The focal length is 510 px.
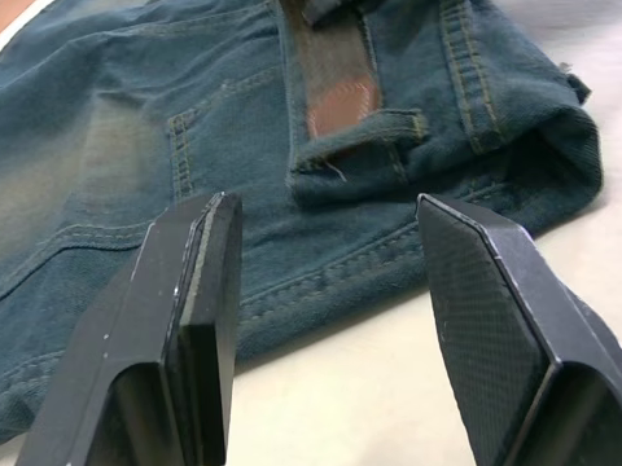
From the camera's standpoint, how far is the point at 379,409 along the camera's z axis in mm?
136

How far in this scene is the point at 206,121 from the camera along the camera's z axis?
258 mm

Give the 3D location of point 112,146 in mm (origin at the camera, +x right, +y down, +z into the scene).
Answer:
(-109, -47, 271)

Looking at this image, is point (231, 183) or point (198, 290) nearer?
point (198, 290)

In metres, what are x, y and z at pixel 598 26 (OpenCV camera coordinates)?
(0.115, -0.083, 0.202)

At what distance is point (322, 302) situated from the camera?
0.530ft

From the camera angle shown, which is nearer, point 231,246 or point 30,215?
point 231,246

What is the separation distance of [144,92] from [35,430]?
0.923ft

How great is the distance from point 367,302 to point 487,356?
88 millimetres

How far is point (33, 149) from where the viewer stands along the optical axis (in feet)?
0.991

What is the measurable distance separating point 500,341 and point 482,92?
0.424 feet

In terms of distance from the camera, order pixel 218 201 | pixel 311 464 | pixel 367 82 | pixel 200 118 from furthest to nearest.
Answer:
pixel 200 118 → pixel 367 82 → pixel 311 464 → pixel 218 201

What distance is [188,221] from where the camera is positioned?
75 mm

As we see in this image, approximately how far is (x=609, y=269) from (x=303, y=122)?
0.128 metres

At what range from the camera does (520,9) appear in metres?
0.225

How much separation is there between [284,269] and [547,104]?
3.97 inches

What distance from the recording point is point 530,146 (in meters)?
0.173

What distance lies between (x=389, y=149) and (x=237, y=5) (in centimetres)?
21.1

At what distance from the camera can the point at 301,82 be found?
23.3 centimetres

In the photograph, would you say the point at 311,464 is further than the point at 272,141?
No

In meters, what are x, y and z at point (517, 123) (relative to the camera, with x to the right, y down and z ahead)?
(0.066, -0.035, 0.162)

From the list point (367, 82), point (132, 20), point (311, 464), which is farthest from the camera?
point (132, 20)

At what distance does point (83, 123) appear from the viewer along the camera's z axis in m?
0.299
